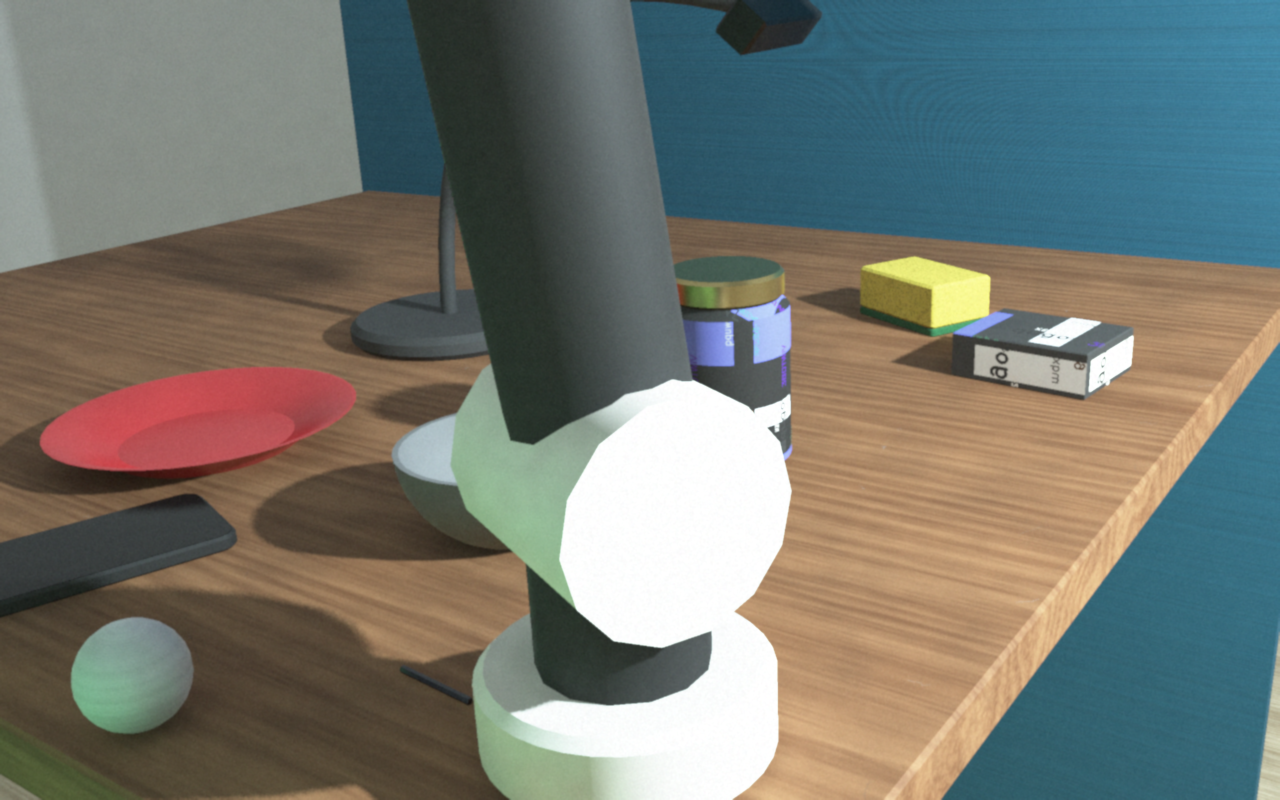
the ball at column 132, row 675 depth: 452mm.
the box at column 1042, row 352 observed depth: 774mm.
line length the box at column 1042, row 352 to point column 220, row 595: 501mm.
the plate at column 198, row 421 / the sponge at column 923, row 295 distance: 508mm.
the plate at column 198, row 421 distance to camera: 797mm.
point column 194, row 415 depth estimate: 809mm.
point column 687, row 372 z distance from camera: 398mm.
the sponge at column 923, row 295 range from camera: 904mm.
